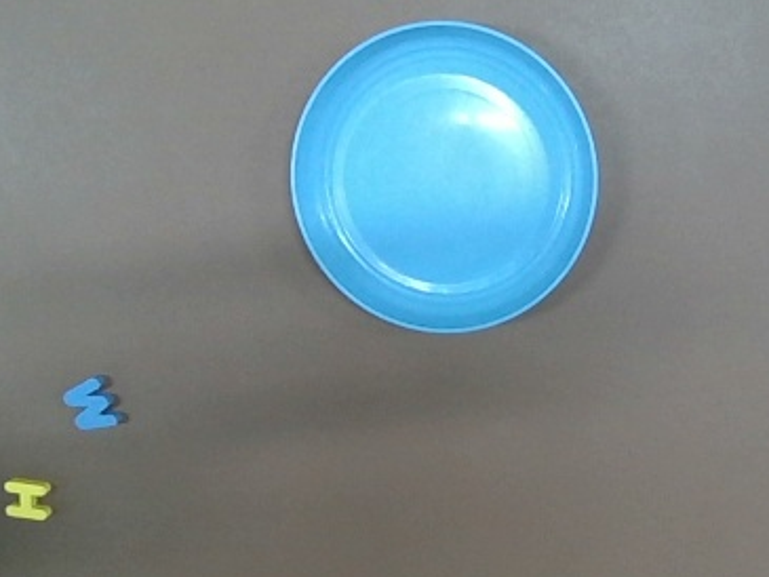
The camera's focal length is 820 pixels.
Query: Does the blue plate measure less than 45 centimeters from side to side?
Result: Yes.
